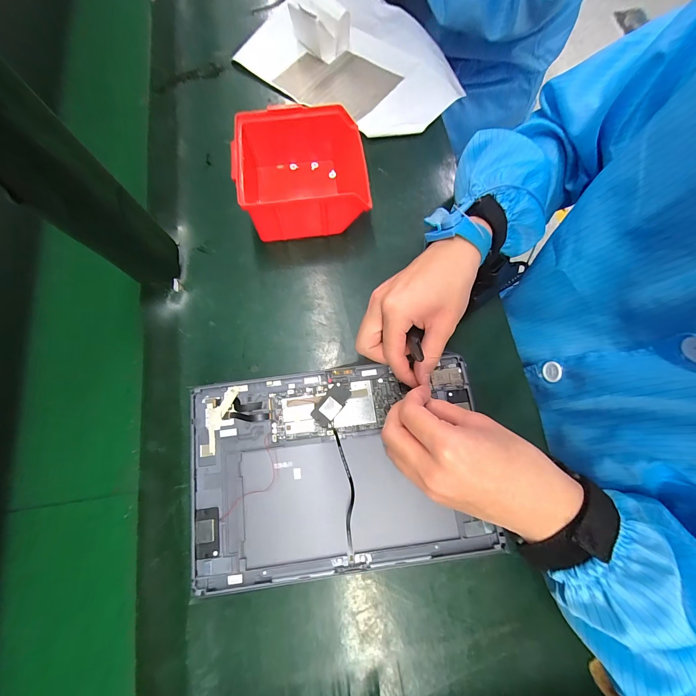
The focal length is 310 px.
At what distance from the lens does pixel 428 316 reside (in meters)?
0.250

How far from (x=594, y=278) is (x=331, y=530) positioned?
0.321 m

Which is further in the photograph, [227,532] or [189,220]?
[189,220]

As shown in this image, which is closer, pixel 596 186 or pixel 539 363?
pixel 596 186

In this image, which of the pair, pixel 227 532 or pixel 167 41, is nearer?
pixel 227 532

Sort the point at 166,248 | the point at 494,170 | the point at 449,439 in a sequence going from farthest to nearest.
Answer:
1. the point at 166,248
2. the point at 494,170
3. the point at 449,439

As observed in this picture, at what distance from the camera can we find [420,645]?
258mm

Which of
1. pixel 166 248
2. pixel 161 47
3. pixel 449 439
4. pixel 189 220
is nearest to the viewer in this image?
pixel 449 439

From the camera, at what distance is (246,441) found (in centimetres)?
27.3

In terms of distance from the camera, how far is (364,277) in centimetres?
34.7

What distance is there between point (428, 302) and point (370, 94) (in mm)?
379

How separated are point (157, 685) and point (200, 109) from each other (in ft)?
1.997

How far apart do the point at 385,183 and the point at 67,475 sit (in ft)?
1.560

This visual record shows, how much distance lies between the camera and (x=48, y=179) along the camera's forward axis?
20.3 cm

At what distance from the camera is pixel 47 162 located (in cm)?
19.5

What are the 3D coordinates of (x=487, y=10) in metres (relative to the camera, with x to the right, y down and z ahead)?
(0.210, -0.511, 0.469)

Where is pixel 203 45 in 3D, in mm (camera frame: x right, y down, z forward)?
(-208, -435, 440)

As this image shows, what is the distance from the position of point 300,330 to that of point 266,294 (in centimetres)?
5.9

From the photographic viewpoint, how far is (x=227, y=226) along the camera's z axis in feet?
1.209

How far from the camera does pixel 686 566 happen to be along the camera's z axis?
0.184m

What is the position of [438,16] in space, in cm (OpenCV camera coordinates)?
(13.8, -50.9, 47.5)

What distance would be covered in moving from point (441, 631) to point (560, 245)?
360 millimetres

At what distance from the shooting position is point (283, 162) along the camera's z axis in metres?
0.379
